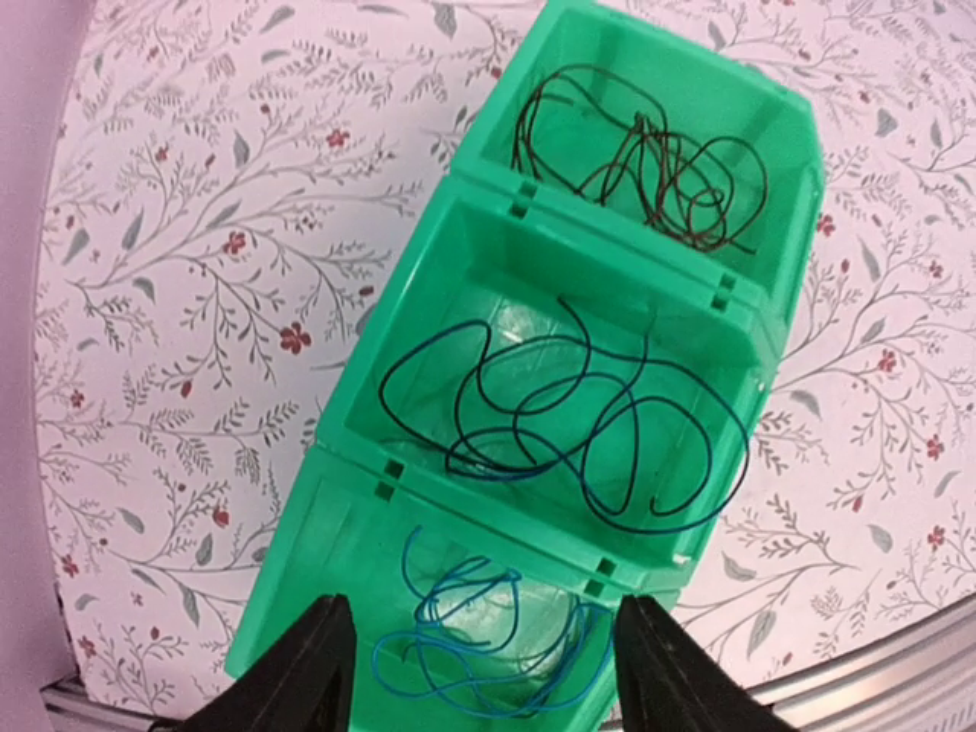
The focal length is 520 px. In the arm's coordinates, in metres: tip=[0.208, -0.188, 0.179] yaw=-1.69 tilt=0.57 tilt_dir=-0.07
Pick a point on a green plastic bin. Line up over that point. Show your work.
Green plastic bin: pixel (712, 98)
Going straight down, the gripper lands at: (494, 530)
Gap right in the picture ≈ 0.115 m
Gap up in the picture ≈ 0.202 m
Picture right, in the arm's axes = (cos(yaw), sin(yaw)) = (cos(-1.69), sin(-1.69)) = (-0.119, -0.993)
Picture up, in the arm's axes = (-sin(yaw), cos(yaw)) = (0.993, -0.119)
Move = gap right × picture right + gap up × picture up = 0.115 × (-0.119, -0.993) + 0.202 × (0.993, -0.119) = (0.187, -0.138) m
New position = tip + move = (0.208, -0.188) + (0.187, -0.138) = (0.395, -0.326) m
Distance to move = √(0.187² + (-0.138)²) = 0.232 m
Lined up already (within 0.02 m)? 0.232 ≥ 0.02, so no
